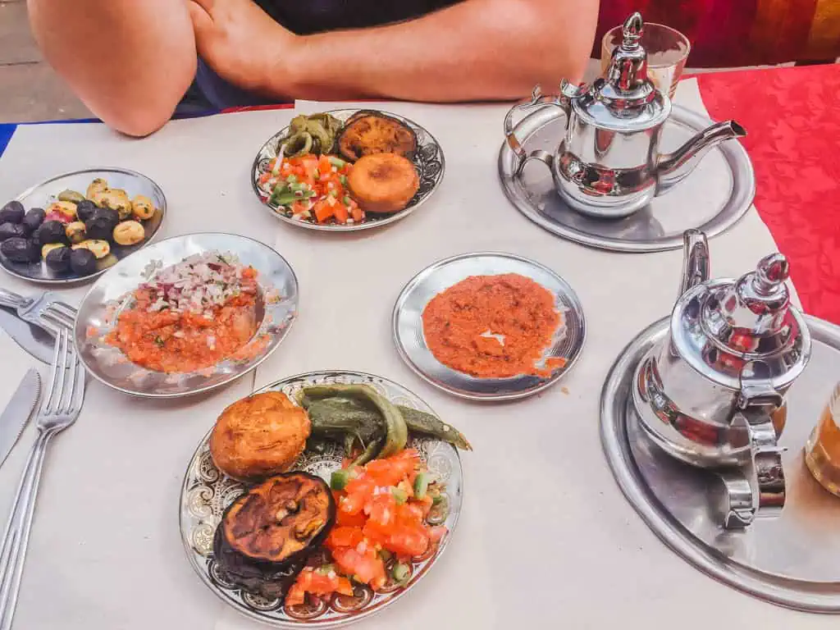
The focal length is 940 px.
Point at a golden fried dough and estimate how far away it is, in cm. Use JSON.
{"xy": [258, 435], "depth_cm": 63.9}
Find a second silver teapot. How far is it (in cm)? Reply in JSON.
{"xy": [728, 379], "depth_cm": 56.9}
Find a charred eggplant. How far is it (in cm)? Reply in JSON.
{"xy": [274, 531], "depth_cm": 59.2}
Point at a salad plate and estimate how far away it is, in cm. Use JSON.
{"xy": [170, 340], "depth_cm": 76.3}
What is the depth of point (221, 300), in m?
0.781
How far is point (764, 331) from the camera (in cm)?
55.9
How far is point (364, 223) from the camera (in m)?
0.835
